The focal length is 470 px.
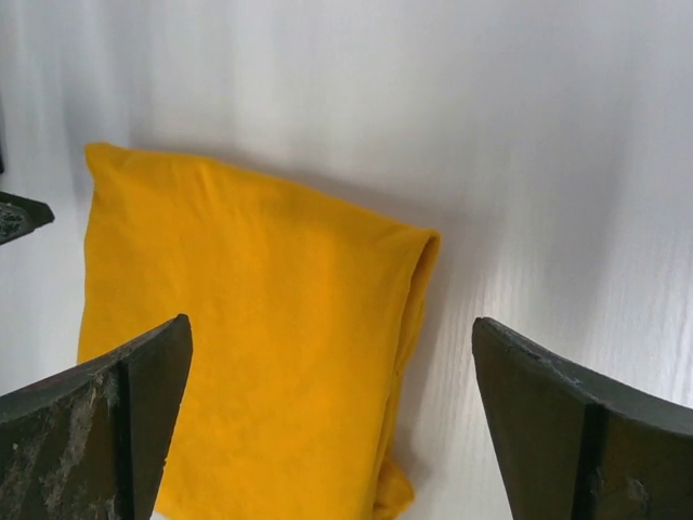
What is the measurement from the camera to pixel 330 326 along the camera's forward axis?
21.9cm

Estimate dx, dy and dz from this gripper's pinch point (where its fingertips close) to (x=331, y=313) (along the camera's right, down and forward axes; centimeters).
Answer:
(-0.2, 0.3, 6.9)

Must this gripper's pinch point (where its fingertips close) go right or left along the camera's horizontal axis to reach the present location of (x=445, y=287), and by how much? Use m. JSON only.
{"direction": "right", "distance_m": 0.051}

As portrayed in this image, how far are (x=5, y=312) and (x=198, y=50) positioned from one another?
0.324 m

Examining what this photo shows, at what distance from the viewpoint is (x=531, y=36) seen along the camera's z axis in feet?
0.622

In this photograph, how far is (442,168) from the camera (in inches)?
8.41

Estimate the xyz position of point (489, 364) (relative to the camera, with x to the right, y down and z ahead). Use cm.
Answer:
(4.1, 3.0, 13.3)

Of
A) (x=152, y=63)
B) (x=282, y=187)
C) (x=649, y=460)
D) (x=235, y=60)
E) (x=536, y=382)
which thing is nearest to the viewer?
(x=649, y=460)

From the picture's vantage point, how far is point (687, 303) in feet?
0.572

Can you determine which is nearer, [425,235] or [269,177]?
[425,235]

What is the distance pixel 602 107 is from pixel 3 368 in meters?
0.527

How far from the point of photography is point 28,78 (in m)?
0.362

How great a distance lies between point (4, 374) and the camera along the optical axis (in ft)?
1.448

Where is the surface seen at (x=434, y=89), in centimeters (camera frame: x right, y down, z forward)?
(4.0, -7.7, 21.1)

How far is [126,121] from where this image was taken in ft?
1.028

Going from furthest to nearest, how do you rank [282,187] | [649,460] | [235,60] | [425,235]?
[235,60] → [282,187] → [425,235] → [649,460]

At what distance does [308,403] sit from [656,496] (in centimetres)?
18.5

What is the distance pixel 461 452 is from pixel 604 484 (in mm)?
159

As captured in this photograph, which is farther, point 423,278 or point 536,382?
point 423,278

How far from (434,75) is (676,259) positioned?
12.3cm

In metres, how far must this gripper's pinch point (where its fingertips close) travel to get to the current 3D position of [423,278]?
0.061

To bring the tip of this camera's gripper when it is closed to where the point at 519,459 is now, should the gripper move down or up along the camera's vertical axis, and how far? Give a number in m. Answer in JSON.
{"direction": "down", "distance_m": 0.026}

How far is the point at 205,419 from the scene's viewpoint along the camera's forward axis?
0.281 metres

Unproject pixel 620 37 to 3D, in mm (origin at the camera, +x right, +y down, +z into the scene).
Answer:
(103, -83, 175)

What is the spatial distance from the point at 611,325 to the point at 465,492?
0.351 ft

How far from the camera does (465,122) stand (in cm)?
20.6

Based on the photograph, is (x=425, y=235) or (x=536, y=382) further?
(x=425, y=235)
